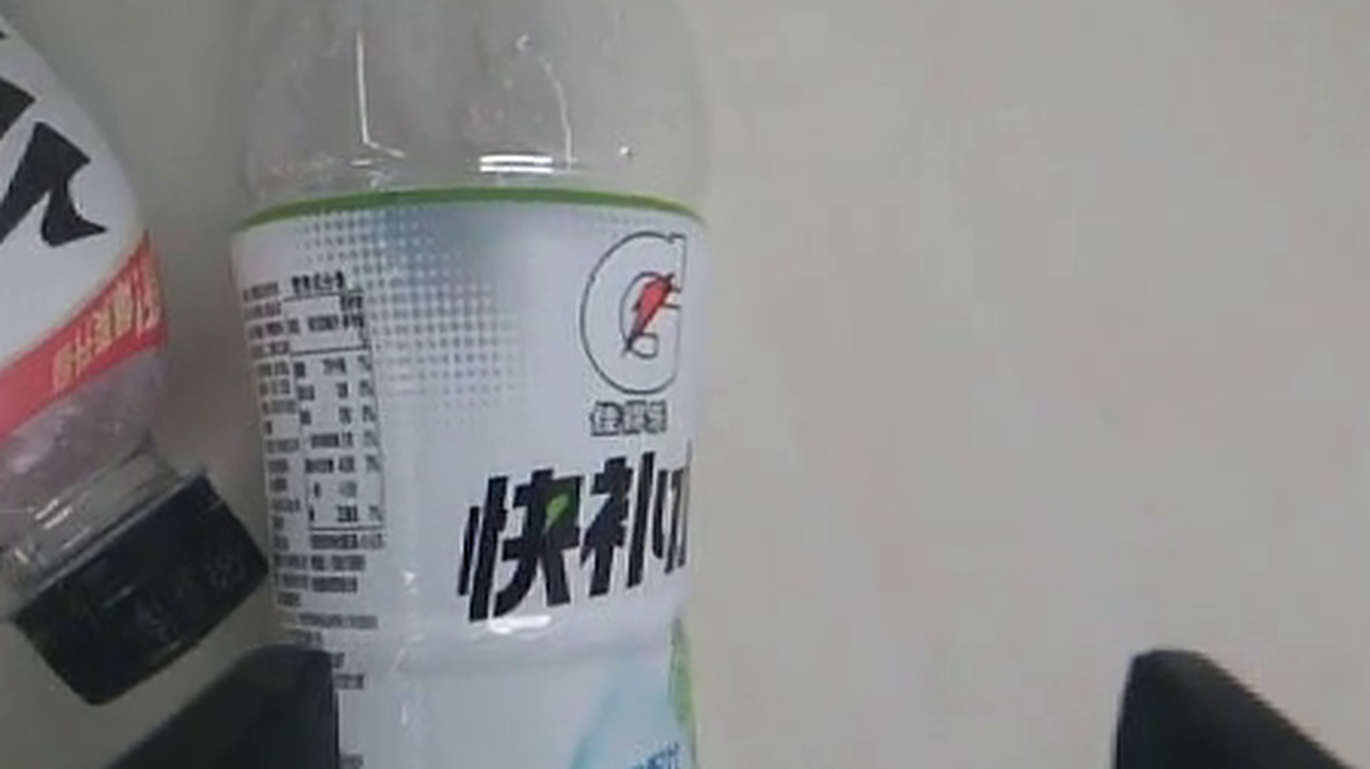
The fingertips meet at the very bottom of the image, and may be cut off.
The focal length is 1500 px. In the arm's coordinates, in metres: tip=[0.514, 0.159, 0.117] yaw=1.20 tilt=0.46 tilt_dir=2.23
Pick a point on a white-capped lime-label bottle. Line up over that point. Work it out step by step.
White-capped lime-label bottle: pixel (501, 553)
Spot straight below the gripper: (574, 612)
Gap right in the picture ≈ -0.011 m
Gap up in the picture ≈ 0.008 m
Picture right, in the arm's axes = (cos(yaw), sin(yaw)) = (cos(1.20), sin(1.20)) = (0.362, 0.932)
Picture up, in the arm's axes = (-sin(yaw), cos(yaw)) = (-0.932, 0.362)
Move = gap right * picture right + gap up * picture up = -0.011 * (0.362, 0.932) + 0.008 * (-0.932, 0.362) = (-0.011, -0.007) m
Target = tip + move = (0.514, 0.159) + (-0.011, -0.007) = (0.503, 0.152) m
Distance to move = sqrt((-0.011)^2 + (-0.007)^2) = 0.013 m
Lined up before moving (within 0.02 m)? 0.013 < 0.02, so yes
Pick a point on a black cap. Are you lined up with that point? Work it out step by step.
Black cap: pixel (141, 587)
Spot straight below the gripper: (574, 612)
Gap right in the picture ≈ -0.055 m
Gap up in the picture ≈ 0.002 m
Picture right, in the arm's axes = (cos(yaw), sin(yaw)) = (cos(1.20), sin(1.20)) = (0.362, 0.932)
Picture up, in the arm's axes = (-sin(yaw), cos(yaw)) = (-0.932, 0.362)
Move = gap right * picture right + gap up * picture up = -0.055 * (0.362, 0.932) + 0.002 * (-0.932, 0.362) = (-0.022, -0.051) m
Target = tip + move = (0.514, 0.159) + (-0.022, -0.051) = (0.492, 0.108) m
Distance to move = sqrt((-0.022)^2 + (-0.051)^2) = 0.056 m
Lined up (within 0.02 m)? 0.056 >= 0.02, so no
